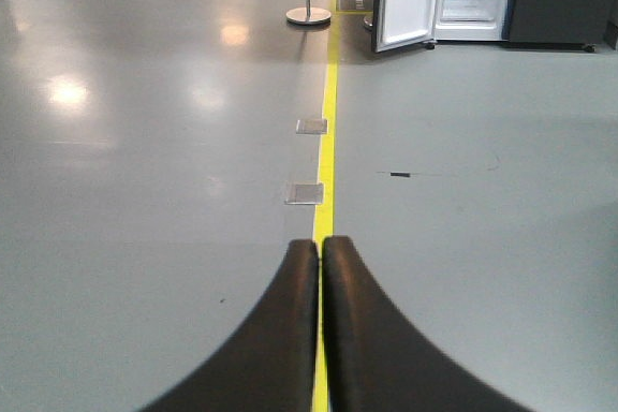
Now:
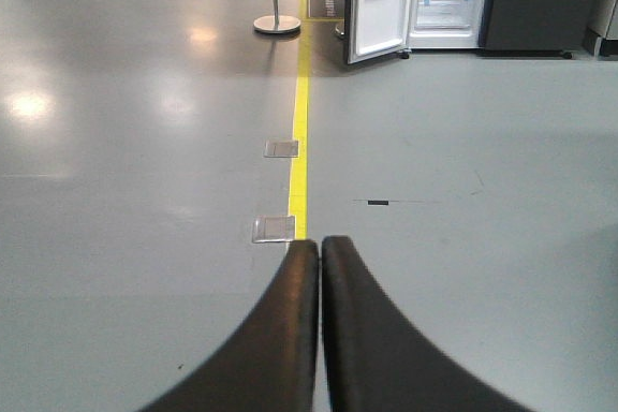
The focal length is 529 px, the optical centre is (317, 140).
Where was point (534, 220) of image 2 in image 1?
[547, 194]
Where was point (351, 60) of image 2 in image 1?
[378, 49]
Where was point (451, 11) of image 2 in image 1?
[476, 4]
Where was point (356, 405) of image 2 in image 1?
on the gripper
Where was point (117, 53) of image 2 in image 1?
[158, 39]
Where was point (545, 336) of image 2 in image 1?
[550, 291]
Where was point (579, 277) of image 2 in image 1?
[586, 243]
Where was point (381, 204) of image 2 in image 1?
[403, 176]
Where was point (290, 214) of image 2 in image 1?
[319, 181]
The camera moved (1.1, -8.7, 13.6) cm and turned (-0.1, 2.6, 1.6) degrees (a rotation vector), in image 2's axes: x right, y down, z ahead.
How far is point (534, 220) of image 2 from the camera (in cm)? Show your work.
In image 1: (547, 194)
Lens distortion: small
Without the rotation = (547, 194) rotated by (0.1, -2.6, -1.6) degrees = (520, 186)
Disparity in y = 186 - 220 = -34 px
Pixels from centre = 186 - 140 = 46 px
Depth = (focal length × move down - pixels from centre × move ahead) / disparity = (529 × (-8.7) - 46 × 13.6) / (-34) = (-4602.3 - 625.6) / (-34) = -5227.9 / (-34) = 153.8 cm
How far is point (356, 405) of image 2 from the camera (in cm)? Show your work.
In image 1: it moves with the camera, so can't triangulate
Estimated depth ≈ 6.1 cm
